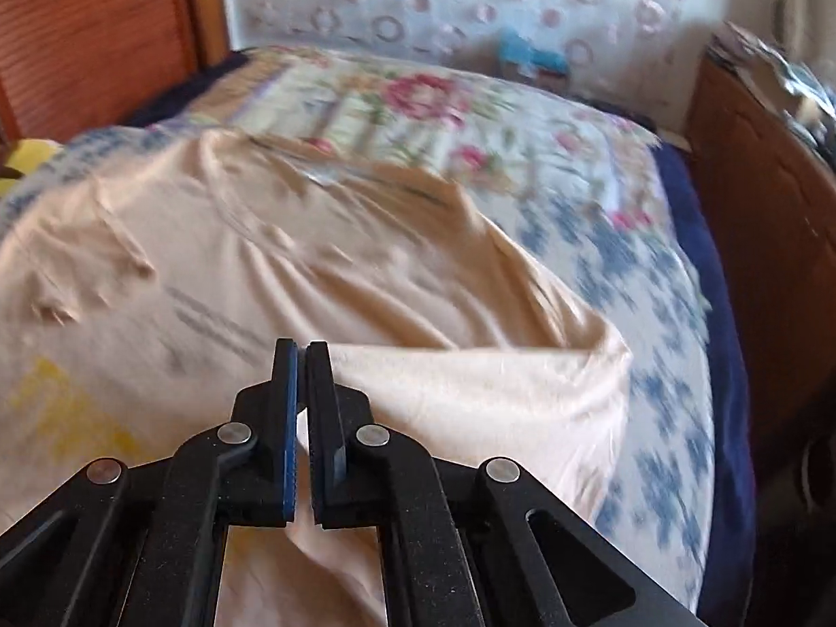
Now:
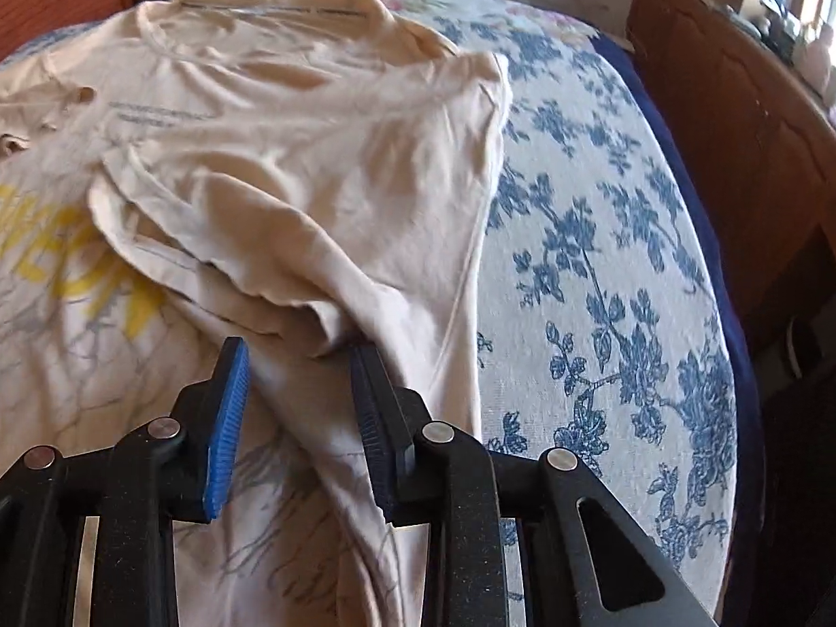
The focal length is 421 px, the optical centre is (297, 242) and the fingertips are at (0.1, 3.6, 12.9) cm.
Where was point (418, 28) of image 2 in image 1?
[503, 243]
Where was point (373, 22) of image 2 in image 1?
[456, 220]
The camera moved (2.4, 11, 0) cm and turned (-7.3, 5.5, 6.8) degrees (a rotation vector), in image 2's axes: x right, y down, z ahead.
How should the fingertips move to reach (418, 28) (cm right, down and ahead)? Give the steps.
Match in image 1: (503, 243)
Lens distortion: too large to triangulate
Depth ≈ 26.9 cm
Right of the camera ≈ 8.8 cm
Down from the camera ≈ -15.6 cm
From the fingertips = (right, down, depth) - fingertips = (8.8, -15.6, 26.9) - (0.1, 3.6, 12.9) = (8.7, -19.2, 14.0) cm
Would the fingertips close on that exact spot? no
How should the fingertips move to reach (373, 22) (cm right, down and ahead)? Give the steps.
Match in image 1: (456, 220)
Lens distortion: too large to triangulate
Depth ≈ 29.0 cm
Right of the camera ≈ 5.9 cm
Down from the camera ≈ -17.1 cm
From the fingertips = (right, down, depth) - fingertips = (5.9, -17.1, 29.0) - (0.1, 3.6, 12.9) = (5.8, -20.7, 16.1) cm
Would the fingertips close on that exact spot? no
